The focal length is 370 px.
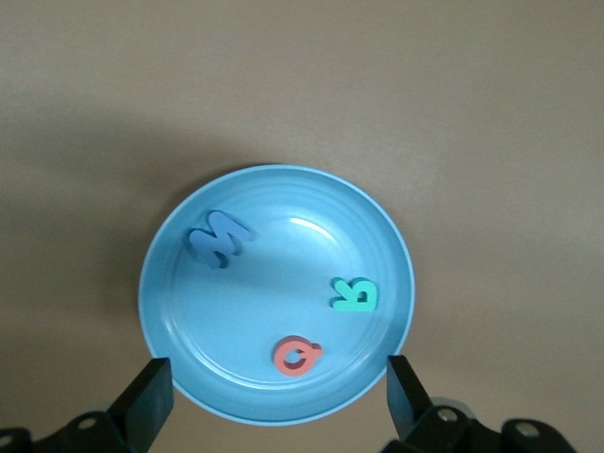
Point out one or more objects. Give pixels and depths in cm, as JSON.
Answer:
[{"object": "blue plate", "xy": [274, 293], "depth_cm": 28.1}]

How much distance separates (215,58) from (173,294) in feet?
0.56

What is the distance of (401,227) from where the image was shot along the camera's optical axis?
0.29m

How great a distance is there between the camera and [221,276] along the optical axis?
0.27m

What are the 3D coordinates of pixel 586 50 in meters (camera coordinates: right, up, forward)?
(0.220, 0.138, 0.282)

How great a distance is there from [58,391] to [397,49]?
1.192 feet

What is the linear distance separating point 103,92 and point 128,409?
21.6cm

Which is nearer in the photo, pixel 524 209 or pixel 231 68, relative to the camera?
pixel 231 68

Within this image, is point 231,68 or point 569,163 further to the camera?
point 569,163

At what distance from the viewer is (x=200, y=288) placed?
27.3 centimetres

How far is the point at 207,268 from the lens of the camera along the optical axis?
10.68 inches

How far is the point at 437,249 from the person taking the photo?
11.65 inches

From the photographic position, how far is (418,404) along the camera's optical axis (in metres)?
0.11

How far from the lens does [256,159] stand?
0.873 ft

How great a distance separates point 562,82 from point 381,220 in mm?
185

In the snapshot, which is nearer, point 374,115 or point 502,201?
point 374,115

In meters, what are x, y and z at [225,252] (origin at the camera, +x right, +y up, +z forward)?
(-0.057, -0.018, 0.263)

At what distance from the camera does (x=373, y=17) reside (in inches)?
10.22
